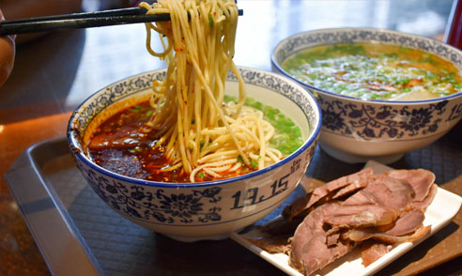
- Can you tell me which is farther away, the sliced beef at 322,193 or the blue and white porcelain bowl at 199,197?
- The farther one is the sliced beef.
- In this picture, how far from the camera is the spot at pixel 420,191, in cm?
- Close to 59.0 centimetres.
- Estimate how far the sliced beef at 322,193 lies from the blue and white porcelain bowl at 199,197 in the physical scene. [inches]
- Around 5.0 inches, point to point.
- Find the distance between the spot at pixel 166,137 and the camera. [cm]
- It's 60.2 centimetres away.
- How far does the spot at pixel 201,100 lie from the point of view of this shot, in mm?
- About 599 millimetres from the camera.
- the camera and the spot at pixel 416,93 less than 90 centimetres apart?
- Yep.
